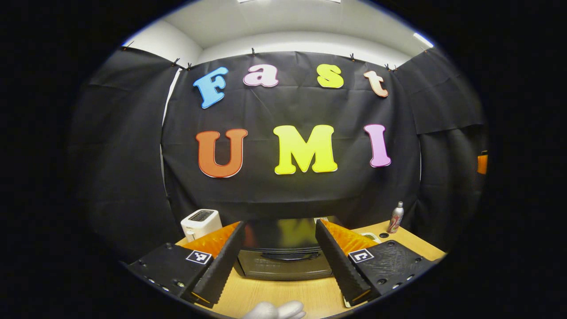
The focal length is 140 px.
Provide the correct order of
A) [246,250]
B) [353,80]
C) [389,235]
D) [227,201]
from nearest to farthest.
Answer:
[246,250], [389,235], [227,201], [353,80]

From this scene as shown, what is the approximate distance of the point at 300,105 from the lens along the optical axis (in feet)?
2.44

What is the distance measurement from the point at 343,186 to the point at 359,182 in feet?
0.33

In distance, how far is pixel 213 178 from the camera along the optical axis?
26.83 inches

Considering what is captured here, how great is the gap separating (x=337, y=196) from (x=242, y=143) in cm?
59.0

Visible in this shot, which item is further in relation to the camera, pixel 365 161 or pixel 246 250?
pixel 365 161

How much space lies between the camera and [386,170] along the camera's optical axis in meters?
0.69

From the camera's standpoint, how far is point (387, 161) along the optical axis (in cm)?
69.1

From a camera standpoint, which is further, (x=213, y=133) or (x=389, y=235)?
(x=213, y=133)

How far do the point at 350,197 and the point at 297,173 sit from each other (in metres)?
0.33

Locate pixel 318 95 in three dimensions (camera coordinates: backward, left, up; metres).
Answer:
(-0.750, -0.215, 0.454)

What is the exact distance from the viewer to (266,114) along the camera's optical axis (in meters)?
0.73

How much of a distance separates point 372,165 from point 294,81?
73.2 cm

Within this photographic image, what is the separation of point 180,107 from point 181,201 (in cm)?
66.7

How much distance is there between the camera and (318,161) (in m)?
0.72

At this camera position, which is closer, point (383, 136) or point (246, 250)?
point (246, 250)

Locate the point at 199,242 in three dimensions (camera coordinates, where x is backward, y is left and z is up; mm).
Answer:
(-84, 69, -76)

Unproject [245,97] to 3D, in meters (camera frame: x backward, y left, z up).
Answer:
(-0.720, 0.216, 0.423)

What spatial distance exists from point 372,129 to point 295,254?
823mm

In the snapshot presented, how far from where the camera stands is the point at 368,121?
72.6 centimetres

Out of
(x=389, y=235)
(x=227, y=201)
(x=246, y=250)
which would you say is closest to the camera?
(x=246, y=250)

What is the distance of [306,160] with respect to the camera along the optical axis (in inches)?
28.49

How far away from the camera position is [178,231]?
0.61 metres
